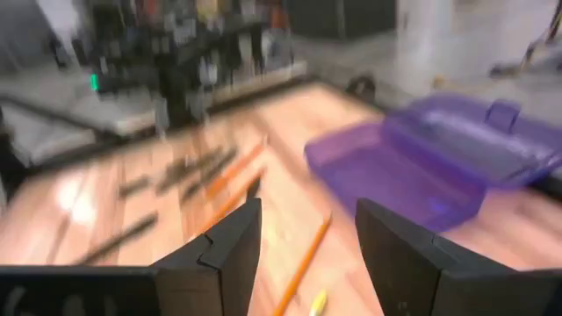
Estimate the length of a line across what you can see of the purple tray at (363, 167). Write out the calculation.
Real size ~ 23.0 cm
Edges: (316, 141), (460, 222)
Size in pixels = sqrt((460 - 316)**2 + (222 - 141)**2) = 165 px
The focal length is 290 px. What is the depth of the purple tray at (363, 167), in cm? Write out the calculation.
Distance = focal length * real size / size in pixels = 290 * 23.0 / 165 = 40.4 cm
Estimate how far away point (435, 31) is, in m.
3.760
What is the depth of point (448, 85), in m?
2.486
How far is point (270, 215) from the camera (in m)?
0.384
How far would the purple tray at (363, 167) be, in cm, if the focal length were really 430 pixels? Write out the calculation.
Distance = focal length * real size / size in pixels = 430 * 23.0 / 165 = 59.9 cm
